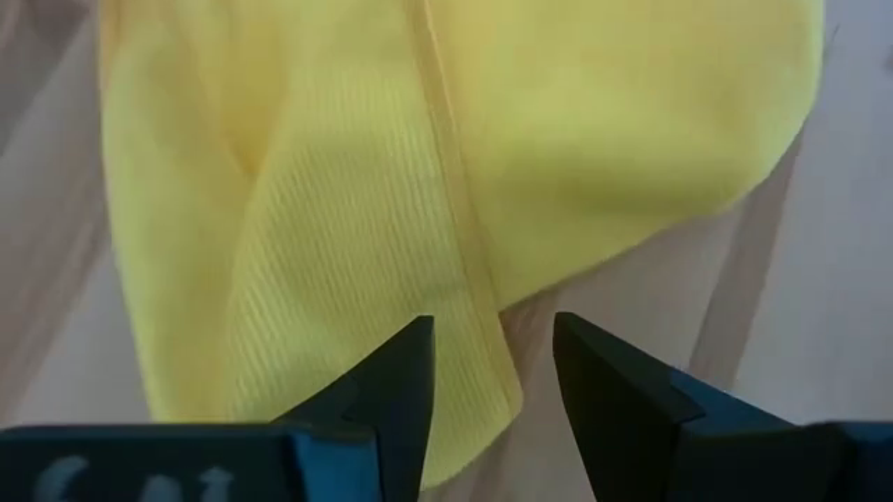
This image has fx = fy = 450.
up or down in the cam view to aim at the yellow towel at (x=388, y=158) up
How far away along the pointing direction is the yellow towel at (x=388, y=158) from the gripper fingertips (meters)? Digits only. 0.021
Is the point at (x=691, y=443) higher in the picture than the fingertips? no
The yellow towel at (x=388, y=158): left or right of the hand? left
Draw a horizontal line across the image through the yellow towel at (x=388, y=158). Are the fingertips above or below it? below
